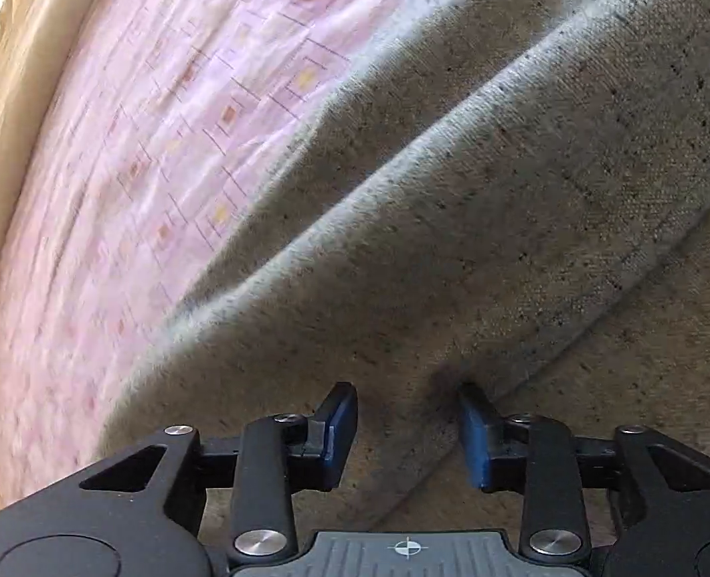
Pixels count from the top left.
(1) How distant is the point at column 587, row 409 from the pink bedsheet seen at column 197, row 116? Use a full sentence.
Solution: From the pink bedsheet seen at column 197, row 116 to the point at column 587, row 409 it is 28.2 cm.
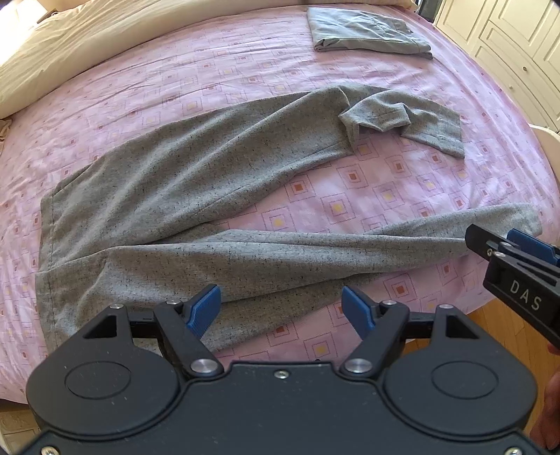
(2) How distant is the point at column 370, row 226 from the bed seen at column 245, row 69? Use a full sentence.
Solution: From the bed seen at column 245, row 69 to the point at column 370, row 226 it is 40.0 cm.
